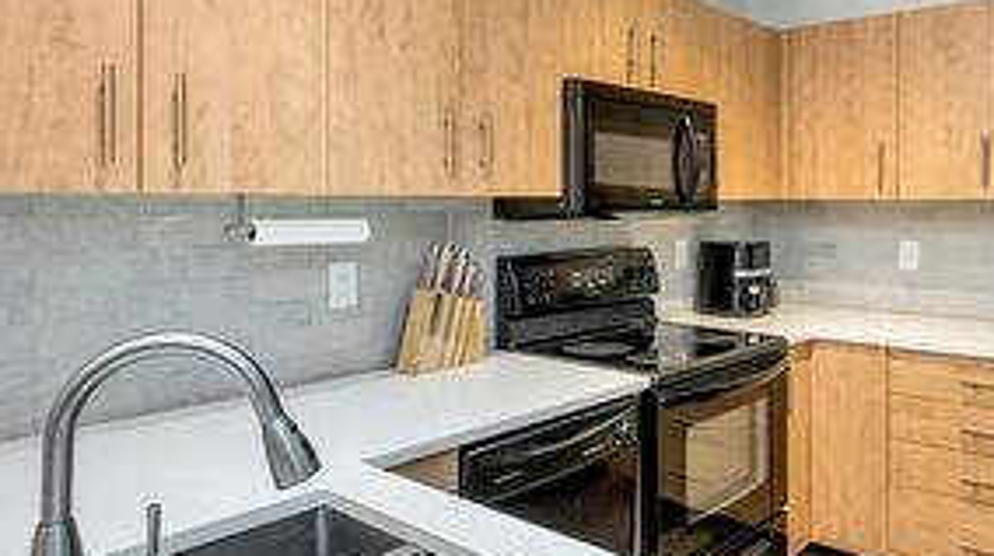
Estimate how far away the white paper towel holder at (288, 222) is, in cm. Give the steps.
Edge pixels: (227, 222), (369, 241)
Real size ≈ 32.1 cm
Size in pixels = √((369 − 227)² + (241 − 222)²) = 143 px
Focal length ≈ 830 px
Depth = focal length × real size / size in pixels = 830 × 32.1 / 143 = 186.3 cm
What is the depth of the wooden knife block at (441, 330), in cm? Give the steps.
Edge pixels: (401, 332), (487, 331)
Real size ≈ 23.2 cm
Size in pixels = √((487 − 401)² + (332 − 331)²) = 86 px
Depth = focal length × real size / size in pixels = 830 × 23.2 / 86 = 223.9 cm
